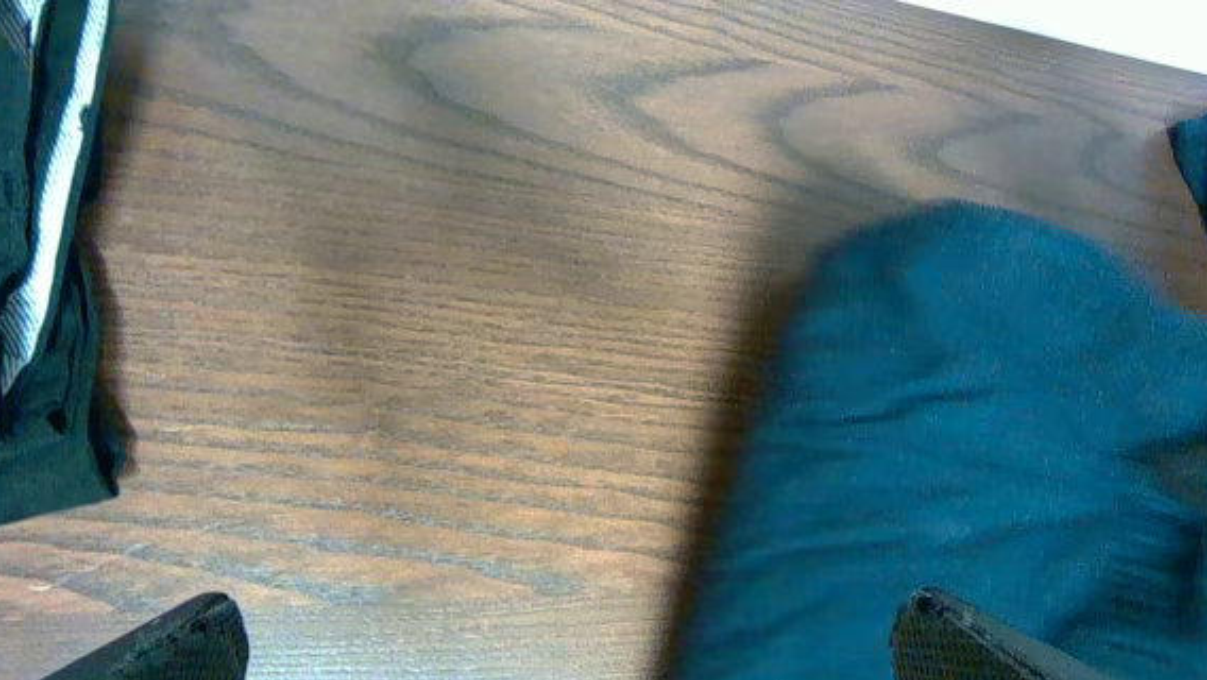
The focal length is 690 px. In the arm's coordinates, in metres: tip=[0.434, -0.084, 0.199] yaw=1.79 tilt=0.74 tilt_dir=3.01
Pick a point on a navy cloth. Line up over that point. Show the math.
Navy cloth: at (989, 372)
Going straight down, the gripper lands at: (421, 570)
Error right in the picture: about 0.240 m
Error up in the picture: about 0.088 m
Picture right, in the arm's axes = (cos(yaw), sin(yaw)) = (cos(1.79), sin(1.79)) = (-0.217, 0.976)
Picture up, in the arm's axes = (-sin(yaw), cos(yaw)) = (-0.976, -0.217)
Move = error right * picture right + error up * picture up = 0.240 * (-0.217, 0.976) + 0.088 * (-0.976, -0.217) = (-0.138, 0.215) m
New position = tip + move = (0.434, -0.084) + (-0.138, 0.215) = (0.296, 0.131) m
Distance to move = sqrt((-0.138)^2 + 0.215^2) = 0.255 m
Already lined up (within 0.02 m)? 0.255 >= 0.02, so no
